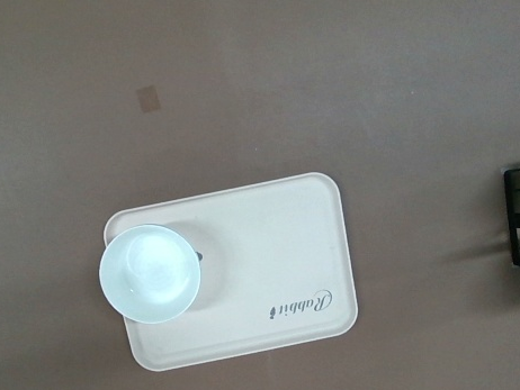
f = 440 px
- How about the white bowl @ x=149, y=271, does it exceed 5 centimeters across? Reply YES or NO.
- YES.
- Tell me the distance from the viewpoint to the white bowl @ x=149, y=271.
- Approximately 55.6 centimeters.
